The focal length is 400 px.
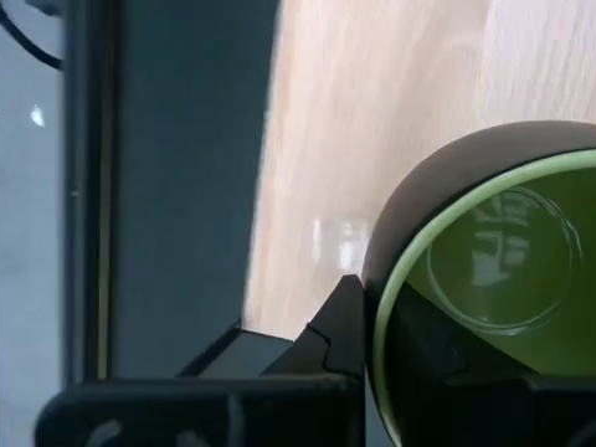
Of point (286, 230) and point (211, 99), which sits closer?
point (286, 230)

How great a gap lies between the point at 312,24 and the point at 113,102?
0.163m

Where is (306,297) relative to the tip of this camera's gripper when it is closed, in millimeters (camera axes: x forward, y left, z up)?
(141, 15, -25)

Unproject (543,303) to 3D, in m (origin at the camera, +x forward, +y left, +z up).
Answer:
(0.134, -0.087, -0.028)

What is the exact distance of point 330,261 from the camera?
242 mm

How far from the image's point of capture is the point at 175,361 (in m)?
0.322

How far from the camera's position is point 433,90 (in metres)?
0.209

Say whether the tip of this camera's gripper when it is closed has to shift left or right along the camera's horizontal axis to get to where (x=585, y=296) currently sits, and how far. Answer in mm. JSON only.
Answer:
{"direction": "right", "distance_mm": 76}

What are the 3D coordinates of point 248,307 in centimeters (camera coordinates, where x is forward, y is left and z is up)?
(25.7, 3.0, -5.3)

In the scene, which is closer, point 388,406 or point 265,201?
point 388,406

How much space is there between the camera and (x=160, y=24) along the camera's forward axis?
0.288 m

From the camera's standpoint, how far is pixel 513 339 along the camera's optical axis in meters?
0.135

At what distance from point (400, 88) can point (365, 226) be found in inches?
3.10

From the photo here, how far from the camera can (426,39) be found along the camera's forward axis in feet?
0.675

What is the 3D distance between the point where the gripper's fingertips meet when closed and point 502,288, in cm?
5.9

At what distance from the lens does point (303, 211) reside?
241mm

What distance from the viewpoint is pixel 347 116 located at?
0.739 ft

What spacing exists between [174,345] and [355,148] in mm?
208

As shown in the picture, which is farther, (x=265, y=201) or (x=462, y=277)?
(x=265, y=201)

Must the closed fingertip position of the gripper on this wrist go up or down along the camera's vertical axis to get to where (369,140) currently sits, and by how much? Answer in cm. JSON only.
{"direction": "up", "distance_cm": 6.7}

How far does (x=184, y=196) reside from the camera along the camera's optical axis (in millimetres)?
296

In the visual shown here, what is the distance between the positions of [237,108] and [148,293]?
15.3 centimetres

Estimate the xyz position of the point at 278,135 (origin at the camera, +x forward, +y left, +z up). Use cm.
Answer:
(23.8, 1.1, 5.1)

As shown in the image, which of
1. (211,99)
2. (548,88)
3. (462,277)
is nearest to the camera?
(462,277)

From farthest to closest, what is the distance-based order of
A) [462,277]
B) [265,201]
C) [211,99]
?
1. [211,99]
2. [265,201]
3. [462,277]

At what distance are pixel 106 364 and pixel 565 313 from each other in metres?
0.314

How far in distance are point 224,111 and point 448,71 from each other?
0.149 meters
